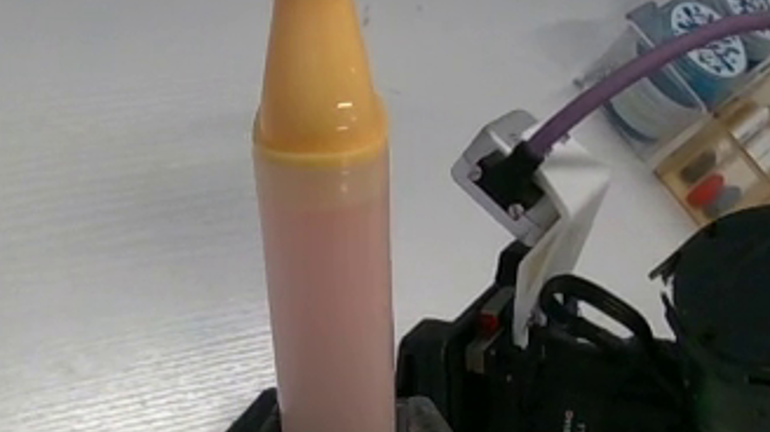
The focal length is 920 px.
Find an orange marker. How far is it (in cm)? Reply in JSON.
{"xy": [322, 123], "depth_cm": 9.4}
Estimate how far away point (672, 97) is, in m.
0.578
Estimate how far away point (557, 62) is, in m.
0.620
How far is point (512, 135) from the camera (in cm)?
30.7
